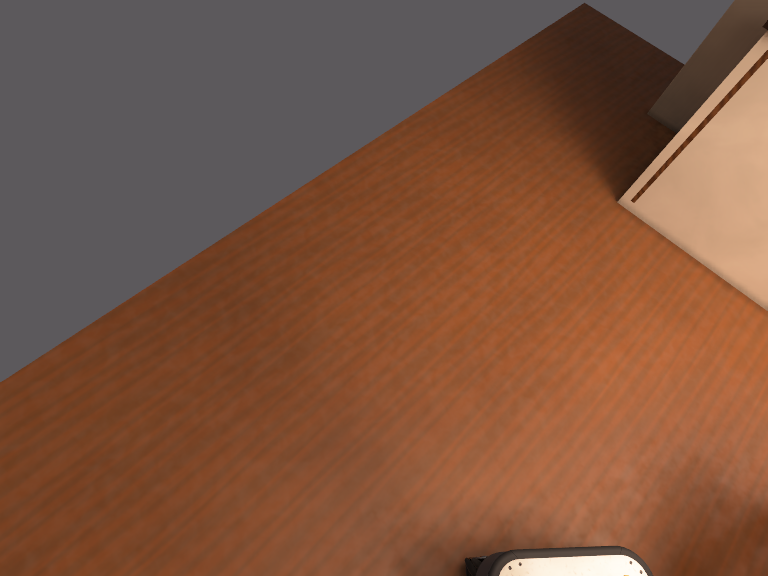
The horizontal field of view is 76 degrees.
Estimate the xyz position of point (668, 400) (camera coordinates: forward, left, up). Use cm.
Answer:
(185.2, -106.5, -42.1)

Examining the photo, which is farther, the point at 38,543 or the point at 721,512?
the point at 721,512

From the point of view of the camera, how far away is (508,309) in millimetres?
1939

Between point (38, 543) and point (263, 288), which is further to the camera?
point (263, 288)

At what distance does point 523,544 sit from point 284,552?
0.721 m

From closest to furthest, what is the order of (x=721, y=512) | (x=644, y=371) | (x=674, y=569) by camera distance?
(x=674, y=569)
(x=721, y=512)
(x=644, y=371)

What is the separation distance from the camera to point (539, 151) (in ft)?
7.962

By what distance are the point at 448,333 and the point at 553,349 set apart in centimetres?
41.1

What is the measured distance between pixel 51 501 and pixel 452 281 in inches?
57.88

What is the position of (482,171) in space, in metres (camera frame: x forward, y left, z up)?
(2.295, -0.457, 0.540)

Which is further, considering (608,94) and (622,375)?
(608,94)

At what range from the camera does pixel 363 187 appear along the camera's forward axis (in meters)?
2.130

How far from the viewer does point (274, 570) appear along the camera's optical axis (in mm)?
1382

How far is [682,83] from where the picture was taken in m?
2.515

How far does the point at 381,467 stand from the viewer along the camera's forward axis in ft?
5.138

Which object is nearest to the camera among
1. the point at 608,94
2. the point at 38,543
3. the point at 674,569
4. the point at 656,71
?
the point at 38,543

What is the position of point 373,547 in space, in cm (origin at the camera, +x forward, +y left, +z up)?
(145.0, 3.1, -76.1)

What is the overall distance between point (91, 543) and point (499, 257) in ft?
5.504

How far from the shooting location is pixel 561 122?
2566 millimetres

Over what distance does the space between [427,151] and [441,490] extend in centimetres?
147.4

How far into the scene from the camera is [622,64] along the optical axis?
292.5 centimetres

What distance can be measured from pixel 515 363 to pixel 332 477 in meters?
0.773

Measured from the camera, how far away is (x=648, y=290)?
2101 mm
